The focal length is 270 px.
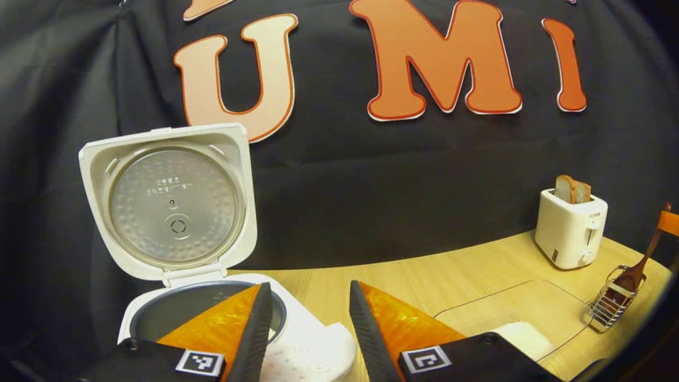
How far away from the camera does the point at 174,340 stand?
73mm

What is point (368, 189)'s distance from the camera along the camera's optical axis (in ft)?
1.879

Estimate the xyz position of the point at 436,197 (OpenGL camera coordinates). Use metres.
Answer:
(0.229, -0.020, -0.583)

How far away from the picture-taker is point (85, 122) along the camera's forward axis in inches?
17.30

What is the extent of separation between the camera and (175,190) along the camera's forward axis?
1.027 feet

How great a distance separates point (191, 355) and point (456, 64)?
2.000 ft

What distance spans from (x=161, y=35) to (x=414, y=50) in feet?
2.414

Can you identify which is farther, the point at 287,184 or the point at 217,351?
the point at 287,184

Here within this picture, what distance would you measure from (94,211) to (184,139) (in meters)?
0.179

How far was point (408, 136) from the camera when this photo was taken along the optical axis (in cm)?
51.8

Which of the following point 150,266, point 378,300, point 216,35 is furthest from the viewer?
point 216,35

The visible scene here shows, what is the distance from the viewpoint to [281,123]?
523 millimetres

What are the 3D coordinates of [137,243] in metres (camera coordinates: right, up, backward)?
(-0.294, -0.095, -0.293)

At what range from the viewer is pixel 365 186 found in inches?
22.43

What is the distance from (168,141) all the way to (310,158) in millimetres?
311

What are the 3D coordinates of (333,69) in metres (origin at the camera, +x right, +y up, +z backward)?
(-0.006, 0.281, -0.480)

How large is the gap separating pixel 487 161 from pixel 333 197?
0.384 m

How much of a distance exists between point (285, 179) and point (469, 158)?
0.424 metres

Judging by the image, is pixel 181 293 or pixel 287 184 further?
pixel 287 184

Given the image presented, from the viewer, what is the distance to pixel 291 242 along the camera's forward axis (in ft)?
2.080

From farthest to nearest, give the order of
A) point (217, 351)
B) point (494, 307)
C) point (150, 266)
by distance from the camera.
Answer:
point (494, 307) → point (150, 266) → point (217, 351)

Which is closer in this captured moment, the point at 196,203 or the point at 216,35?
the point at 196,203

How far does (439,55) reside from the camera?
44.5cm
